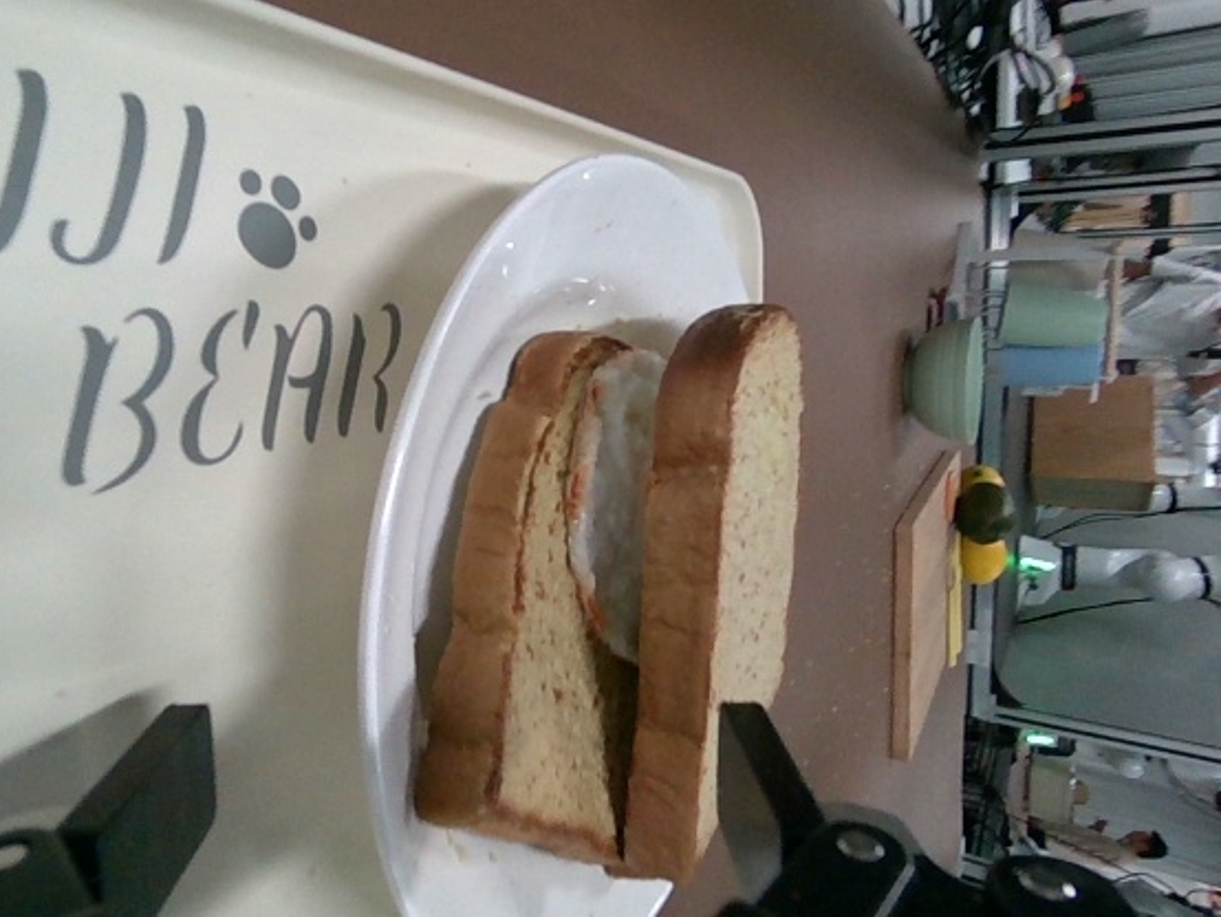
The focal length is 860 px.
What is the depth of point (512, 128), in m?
0.243
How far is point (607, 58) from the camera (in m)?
0.295
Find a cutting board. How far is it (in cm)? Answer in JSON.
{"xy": [924, 536], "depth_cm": 83.5}
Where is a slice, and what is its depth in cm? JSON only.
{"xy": [724, 488], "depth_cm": 20.5}
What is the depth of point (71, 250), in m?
0.140
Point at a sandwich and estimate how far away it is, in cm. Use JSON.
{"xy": [627, 563], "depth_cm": 22.2}
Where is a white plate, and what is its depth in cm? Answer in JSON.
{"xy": [611, 245], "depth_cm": 24.9}
